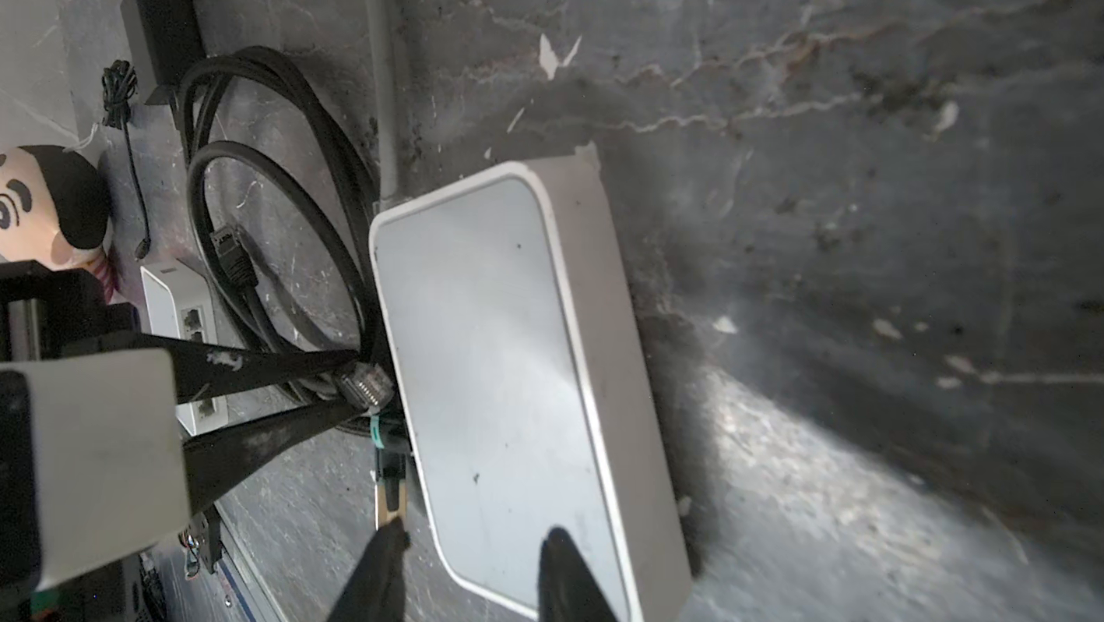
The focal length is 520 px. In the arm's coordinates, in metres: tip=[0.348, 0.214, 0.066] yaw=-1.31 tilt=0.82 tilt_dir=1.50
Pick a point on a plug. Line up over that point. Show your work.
Plug: at (363, 384)
Going straight down, the gripper lands at: (566, 470)
Error right in the picture ≈ -0.087 m
Error up in the picture ≈ -0.013 m (measured parallel to the ground, though from here the point appears above the landing spot)
Picture right, in the arm's axes = (cos(yaw), sin(yaw)) = (cos(-1.31), sin(-1.31)) = (0.258, -0.966)
Picture up, in the arm's axes = (-sin(yaw), cos(yaw)) = (0.966, 0.258)
Move = error right × picture right + error up × picture up = -0.087 × (0.258, -0.966) + (-0.013) × (0.966, 0.258) = (-0.035, 0.081) m
New position = tip + move = (0.348, 0.214) + (-0.035, 0.081) = (0.313, 0.295) m
Length of the move = √((-0.035)² + 0.081²) = 0.088 m
Already lined up (within 0.02 m)? 0.088 ≥ 0.02, so no
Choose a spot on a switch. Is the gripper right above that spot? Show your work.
Switch: at (508, 365)
Going straight down, the gripper lands at: (566, 470)
Error right in the picture ≈ -0.017 m
Error up in the picture ≈ 0.018 m
Picture right, in the arm's axes = (cos(yaw), sin(yaw)) = (cos(-1.31), sin(-1.31)) = (0.258, -0.966)
Picture up, in the arm's axes = (-sin(yaw), cos(yaw)) = (0.966, 0.258)
Move = error right × picture right + error up × picture up = -0.017 × (0.258, -0.966) + 0.018 × (0.966, 0.258) = (0.013, 0.021) m
New position = tip + move = (0.348, 0.214) + (0.013, 0.021) = (0.361, 0.235) m
Length of the move = √(0.013² + 0.021²) = 0.025 m
Lined up (within 0.02 m)? 0.025 ≥ 0.02, so no
